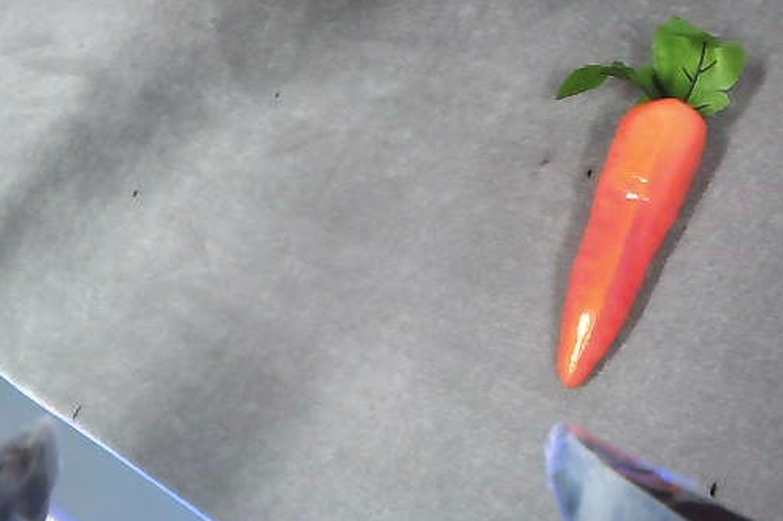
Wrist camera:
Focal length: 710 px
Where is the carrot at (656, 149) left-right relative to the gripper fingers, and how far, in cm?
15.7 centimeters to the right.
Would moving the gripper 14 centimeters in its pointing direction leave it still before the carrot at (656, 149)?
Yes.
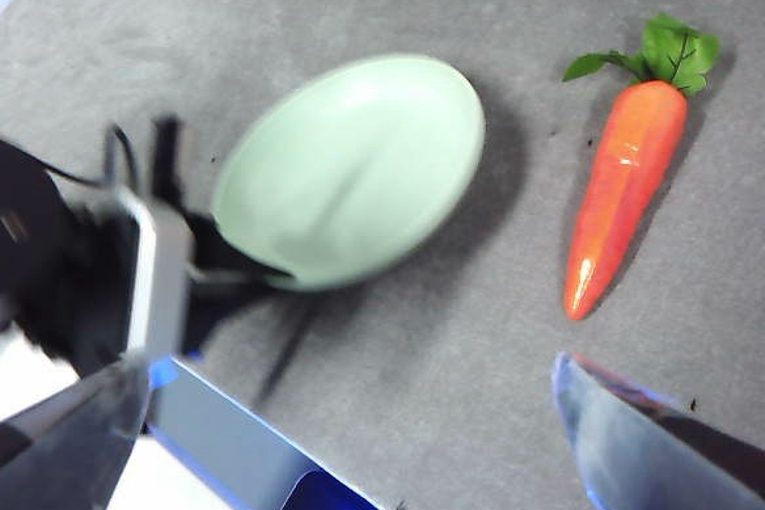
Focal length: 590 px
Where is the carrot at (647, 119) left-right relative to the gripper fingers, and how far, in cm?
15.9 centimeters to the right.
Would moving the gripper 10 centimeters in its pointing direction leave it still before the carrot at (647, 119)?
Yes.
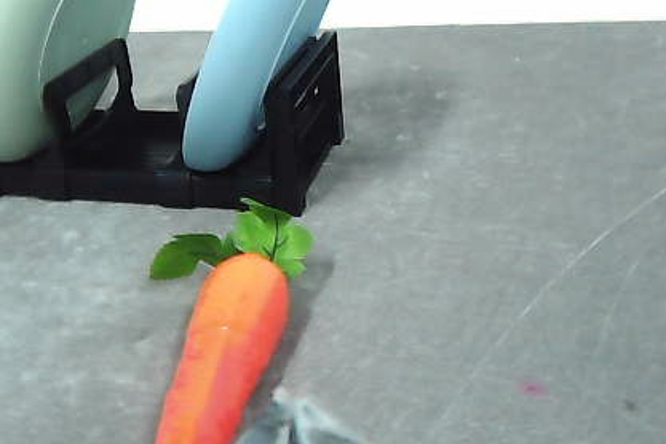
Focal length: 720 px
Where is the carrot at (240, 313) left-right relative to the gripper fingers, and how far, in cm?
2.2 centimeters to the left.
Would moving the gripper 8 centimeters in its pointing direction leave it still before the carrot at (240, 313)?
Yes.
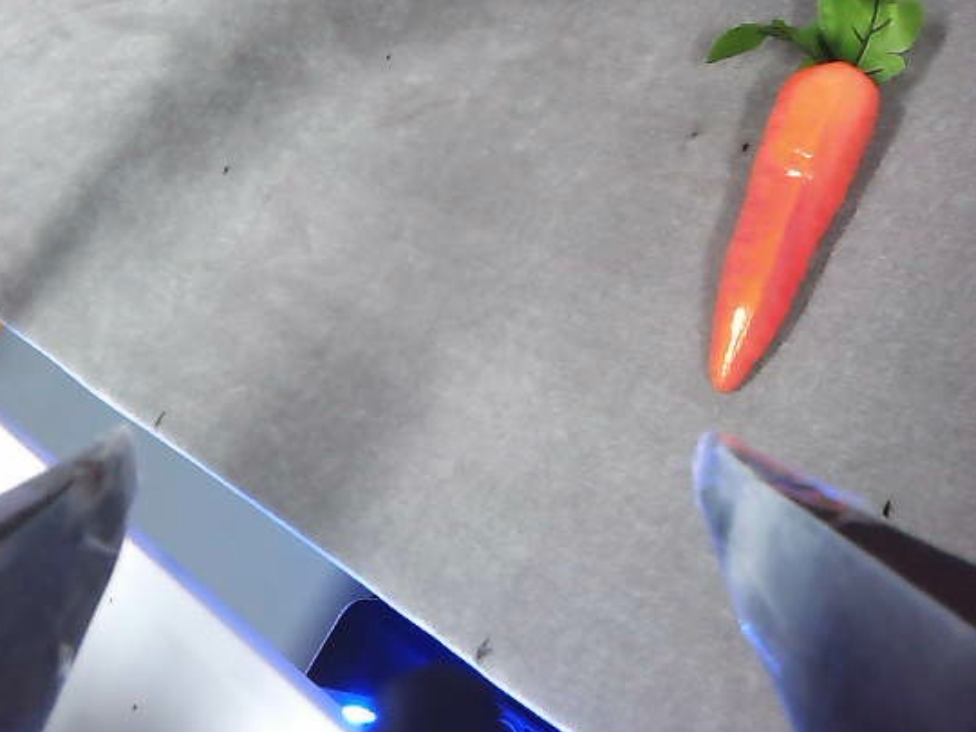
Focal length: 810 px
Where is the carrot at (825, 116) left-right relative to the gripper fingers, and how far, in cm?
15.9 centimeters to the right.
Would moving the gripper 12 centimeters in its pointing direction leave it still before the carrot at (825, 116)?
Yes.
